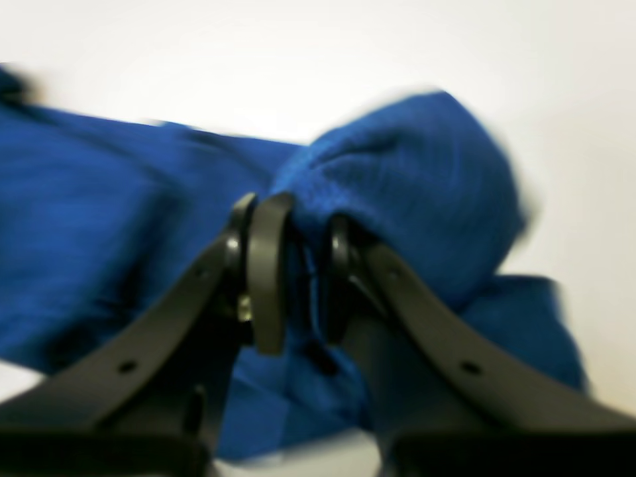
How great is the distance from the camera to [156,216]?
0.240 meters

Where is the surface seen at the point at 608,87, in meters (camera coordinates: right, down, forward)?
(0.152, -0.079, 0.188)

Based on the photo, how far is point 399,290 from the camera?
0.254 feet

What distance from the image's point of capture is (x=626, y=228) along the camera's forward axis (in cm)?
17.8

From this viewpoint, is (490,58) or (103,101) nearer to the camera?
(490,58)

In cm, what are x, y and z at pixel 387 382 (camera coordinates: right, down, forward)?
(1.4, 3.0, 7.5)

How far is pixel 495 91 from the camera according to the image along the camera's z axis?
0.204 meters

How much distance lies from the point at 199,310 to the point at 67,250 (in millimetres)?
229

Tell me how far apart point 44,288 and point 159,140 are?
0.127 meters

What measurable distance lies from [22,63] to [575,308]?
1.456 feet

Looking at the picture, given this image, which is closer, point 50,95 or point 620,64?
point 620,64

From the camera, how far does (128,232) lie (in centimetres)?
23.8

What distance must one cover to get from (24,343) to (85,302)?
1.93 inches

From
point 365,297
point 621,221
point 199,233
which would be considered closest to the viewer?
point 365,297

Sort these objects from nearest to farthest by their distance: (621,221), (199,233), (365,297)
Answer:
(365,297), (621,221), (199,233)

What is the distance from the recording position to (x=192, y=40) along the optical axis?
10.42 inches

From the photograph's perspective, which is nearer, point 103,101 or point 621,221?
point 621,221

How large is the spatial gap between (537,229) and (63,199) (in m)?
0.304

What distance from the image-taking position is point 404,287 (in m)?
0.079

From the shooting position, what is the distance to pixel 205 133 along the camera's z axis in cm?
24.8

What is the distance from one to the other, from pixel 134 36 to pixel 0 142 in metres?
0.132

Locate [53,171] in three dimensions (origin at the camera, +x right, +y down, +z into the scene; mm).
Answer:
(-192, -48, 262)

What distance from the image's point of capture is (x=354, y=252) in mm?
90
